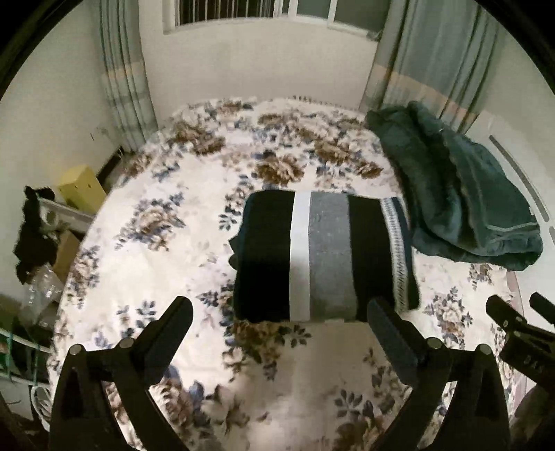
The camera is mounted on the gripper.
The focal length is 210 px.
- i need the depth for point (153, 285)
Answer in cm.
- 42.3 centimeters
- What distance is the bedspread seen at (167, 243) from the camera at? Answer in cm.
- 48.3 centimeters
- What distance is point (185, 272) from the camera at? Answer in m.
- 0.449 meters
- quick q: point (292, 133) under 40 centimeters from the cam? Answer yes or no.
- no
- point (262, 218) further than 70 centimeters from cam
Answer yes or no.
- no
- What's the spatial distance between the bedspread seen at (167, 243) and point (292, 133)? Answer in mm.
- 614 millimeters
